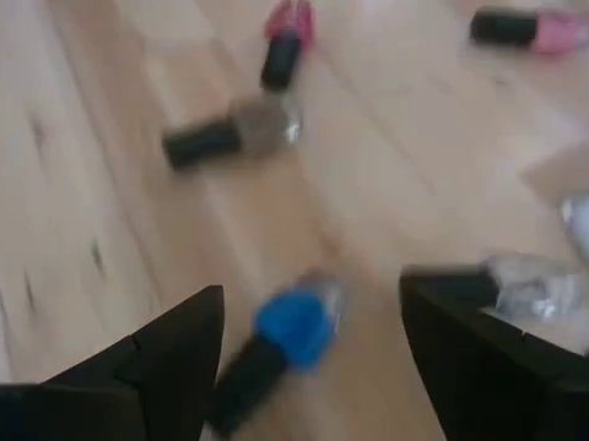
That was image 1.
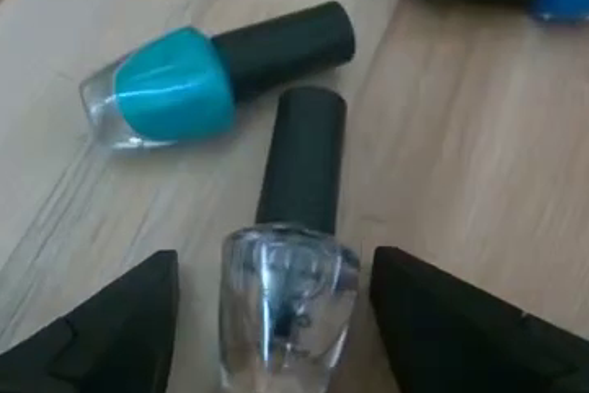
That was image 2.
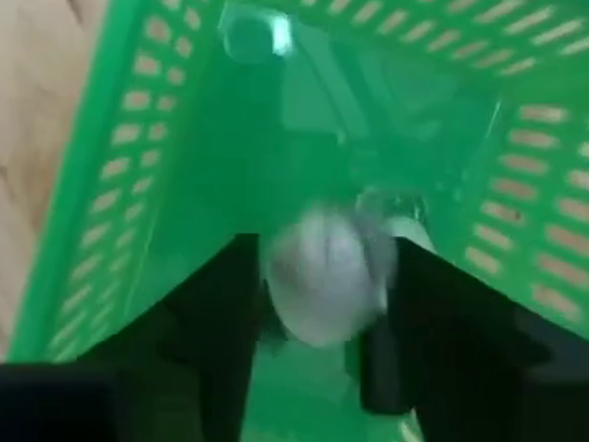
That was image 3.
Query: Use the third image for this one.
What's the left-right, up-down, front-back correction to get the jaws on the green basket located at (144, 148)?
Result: left 1.6 in / up 0.7 in / forward 0.7 in
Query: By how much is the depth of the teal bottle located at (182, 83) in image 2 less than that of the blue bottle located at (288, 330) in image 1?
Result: 0.8 in
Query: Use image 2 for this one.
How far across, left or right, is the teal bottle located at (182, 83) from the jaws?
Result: left 0.8 in
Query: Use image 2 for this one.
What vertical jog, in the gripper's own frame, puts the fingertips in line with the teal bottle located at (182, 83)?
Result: up 1.3 in
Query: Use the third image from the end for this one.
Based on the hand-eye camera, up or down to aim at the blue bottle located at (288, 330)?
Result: down
